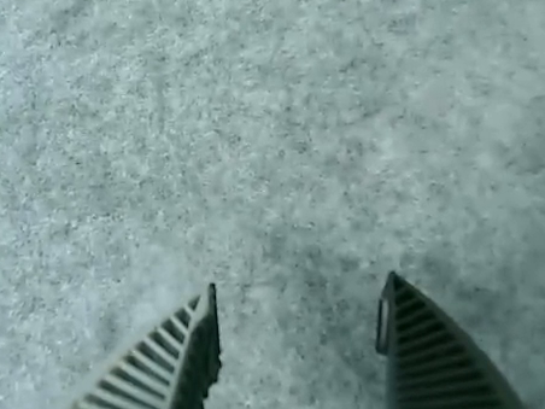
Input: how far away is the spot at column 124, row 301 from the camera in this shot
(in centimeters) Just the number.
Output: 15.9
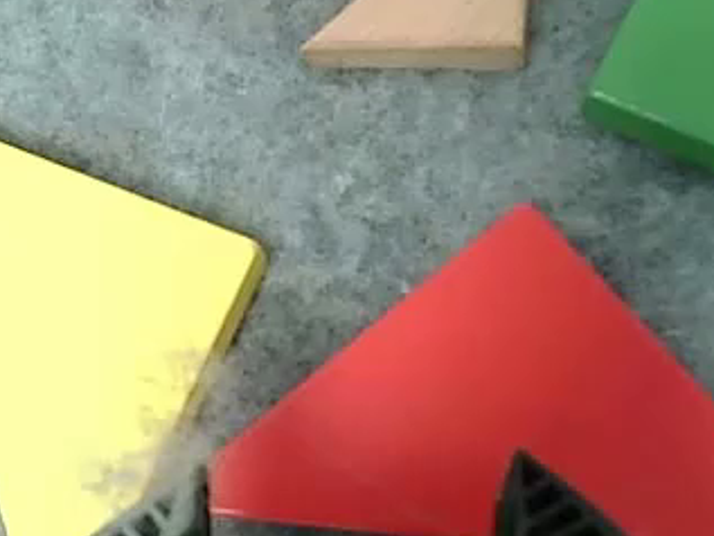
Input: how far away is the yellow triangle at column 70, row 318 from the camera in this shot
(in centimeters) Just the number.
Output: 13.7
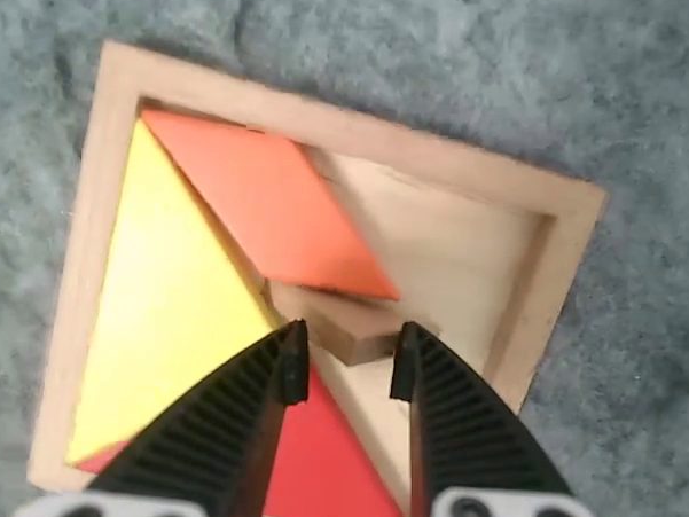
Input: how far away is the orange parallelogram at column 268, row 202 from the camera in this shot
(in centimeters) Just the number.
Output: 12.8
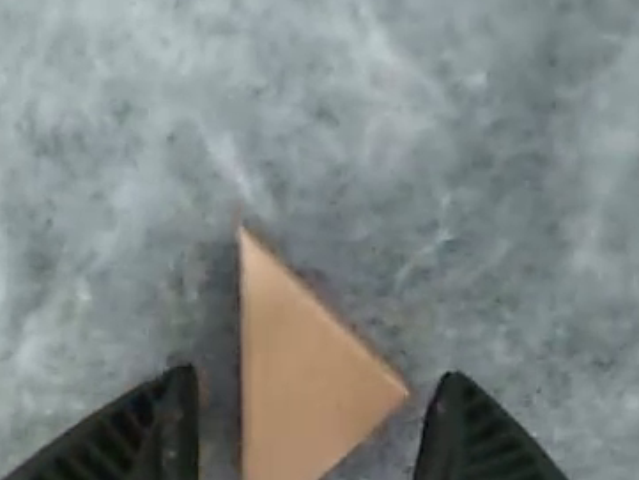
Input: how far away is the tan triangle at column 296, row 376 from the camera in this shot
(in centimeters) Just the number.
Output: 11.7
